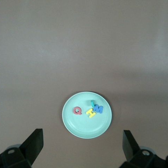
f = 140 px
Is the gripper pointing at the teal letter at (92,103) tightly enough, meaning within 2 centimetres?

Nope

